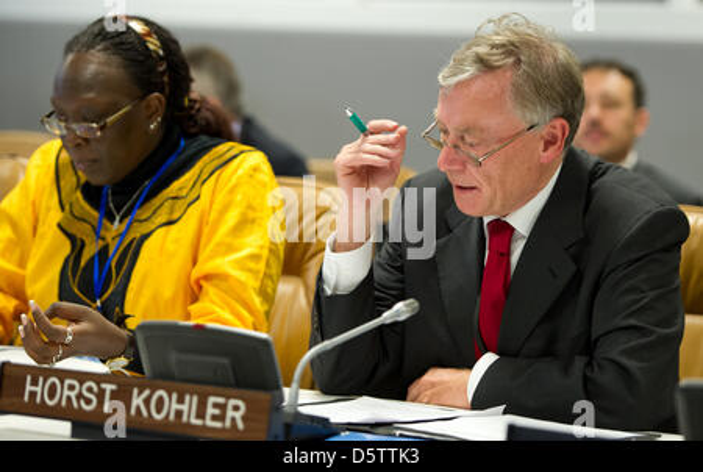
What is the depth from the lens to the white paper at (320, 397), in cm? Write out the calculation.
Edges: (285, 394), (354, 399)
Real span across the view ≈ 13.2 cm
Apparent span = √((354 − 285)² + (399 − 394)²) = 69 px
Focal length ≈ 2040 px
Depth = focal length × real span / apparent span = 2040 × 13.2 / 69 = 390.3 cm
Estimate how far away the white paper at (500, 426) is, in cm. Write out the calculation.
Edges: (407, 431), (617, 431)
Real span across the view ≈ 33.4 cm
Apparent span = 617 − 407 = 210 px
Depth = focal length × real span / apparent span = 2040 × 33.4 / 210 = 324.5 cm
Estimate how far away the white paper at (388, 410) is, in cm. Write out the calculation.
Edges: (299, 410), (504, 410)
Real span across the view ≈ 35.3 cm
Apparent span = 504 − 299 = 205 px
Depth = focal length × real span / apparent span = 2040 × 35.3 / 205 = 351.3 cm
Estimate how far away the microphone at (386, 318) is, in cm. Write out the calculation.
Edges: (284, 406), (416, 300)
Real span across the view ≈ 24.7 cm
Apparent span = √((416 − 284)² + (406 − 300)²) = 169 px
Depth = focal length × real span / apparent span = 2040 × 24.7 / 169 = 298.2 cm
